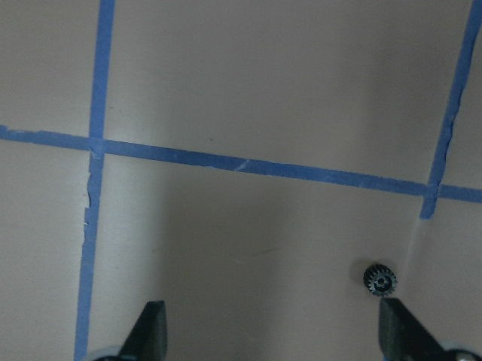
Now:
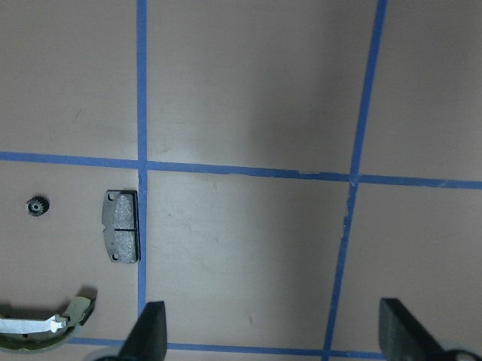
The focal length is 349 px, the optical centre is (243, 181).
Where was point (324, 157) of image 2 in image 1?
[46, 107]
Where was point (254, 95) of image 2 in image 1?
out of view
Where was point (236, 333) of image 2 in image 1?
out of view
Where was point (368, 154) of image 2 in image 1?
[117, 107]
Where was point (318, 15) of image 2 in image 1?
out of view
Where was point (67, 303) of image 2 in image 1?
out of view
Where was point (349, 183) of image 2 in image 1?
[89, 154]
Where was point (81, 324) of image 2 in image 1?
out of view
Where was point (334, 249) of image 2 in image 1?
[75, 261]
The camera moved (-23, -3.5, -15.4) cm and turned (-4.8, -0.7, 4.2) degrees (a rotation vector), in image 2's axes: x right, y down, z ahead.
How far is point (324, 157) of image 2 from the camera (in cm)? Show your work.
Match in image 1: (46, 107)
Lens distortion: small
Without the rotation = (46, 107) rotated by (4.8, 0.7, -4.2) degrees = (42, 91)
Parallax in x = 42 - 324 = -282 px
Pixels from centre = 42 - 243 = -201 px
Depth = (focal length * move right - pixels from centre * move ahead) / parallax = (349 * (-23) - (-201) * (-15.4)) / (-282) = (-8027 - 3095.4) / (-282) = -11122.4 / (-282) = 39.4 cm
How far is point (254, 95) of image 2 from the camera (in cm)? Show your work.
Match in image 1: out of view, so can't triangulate
Depth: about 37.5 cm
